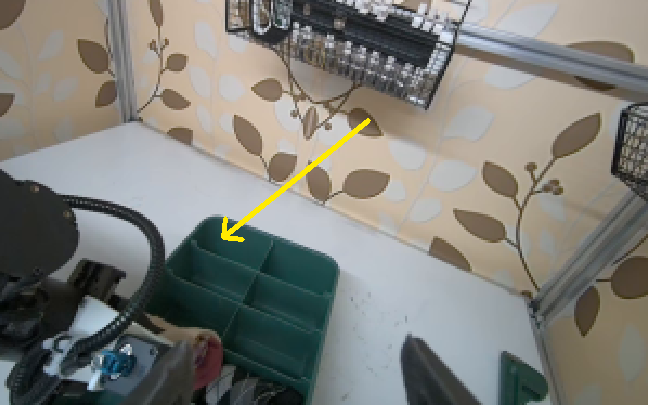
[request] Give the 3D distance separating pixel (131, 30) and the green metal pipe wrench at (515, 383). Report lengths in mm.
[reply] About 1110 mm.
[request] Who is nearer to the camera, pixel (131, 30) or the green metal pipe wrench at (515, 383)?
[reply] The green metal pipe wrench at (515, 383).
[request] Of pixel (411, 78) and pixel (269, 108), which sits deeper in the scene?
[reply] Pixel (269, 108).
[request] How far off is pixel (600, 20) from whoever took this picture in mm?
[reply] About 459 mm.
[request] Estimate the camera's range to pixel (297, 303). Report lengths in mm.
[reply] About 451 mm.
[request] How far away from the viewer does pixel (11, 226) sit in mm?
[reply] About 146 mm.
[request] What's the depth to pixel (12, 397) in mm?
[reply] About 185 mm.
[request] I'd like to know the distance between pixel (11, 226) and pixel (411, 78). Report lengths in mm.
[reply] About 445 mm.
